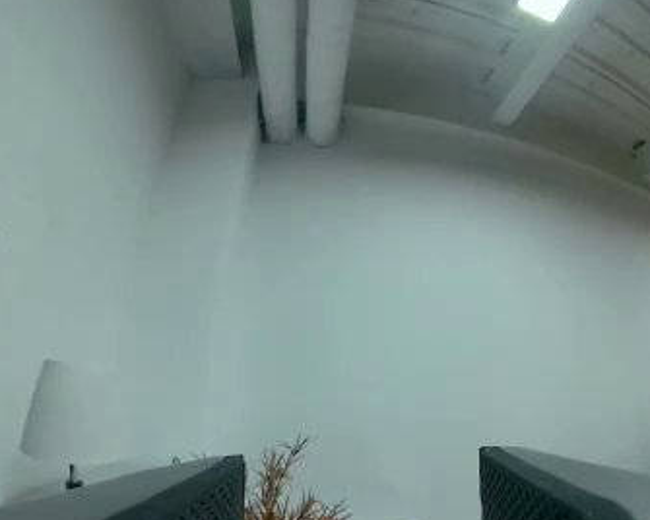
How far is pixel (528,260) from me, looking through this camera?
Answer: Roughly 136.7 cm.
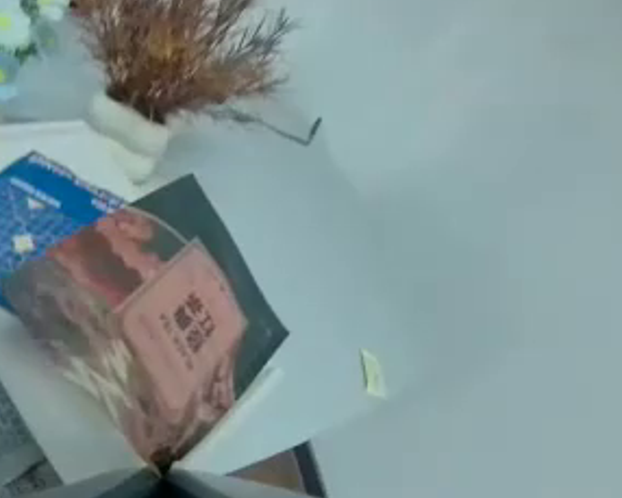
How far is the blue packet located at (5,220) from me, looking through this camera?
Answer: Roughly 11.9 cm.
